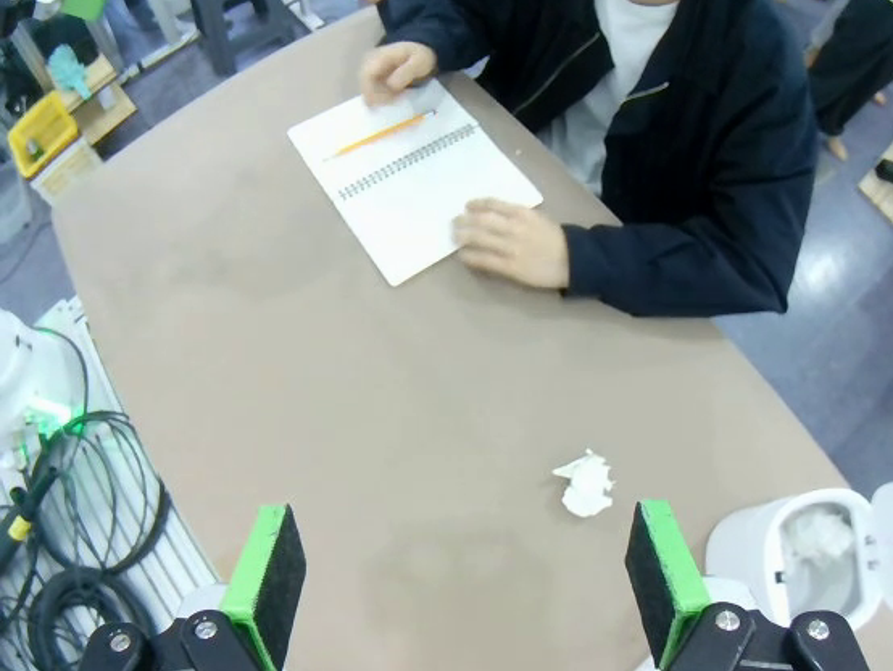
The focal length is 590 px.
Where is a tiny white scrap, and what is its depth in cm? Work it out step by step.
Position in the image: (585, 500)
Edge pixels: (572, 461), (601, 510)
Size in pixels = √((601 - 572)² + (510 - 461)²) = 57 px
True size ≈ 5.7 cm
Depth = focal length × true size / size in pixels = 590 × 5.7 / 57 = 59.0 cm
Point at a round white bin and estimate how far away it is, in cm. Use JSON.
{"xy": [887, 565], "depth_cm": 42.4}
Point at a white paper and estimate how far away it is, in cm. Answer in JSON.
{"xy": [403, 215], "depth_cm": 65.6}
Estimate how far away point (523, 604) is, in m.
0.541
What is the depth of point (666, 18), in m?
0.594
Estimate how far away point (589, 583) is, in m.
0.552
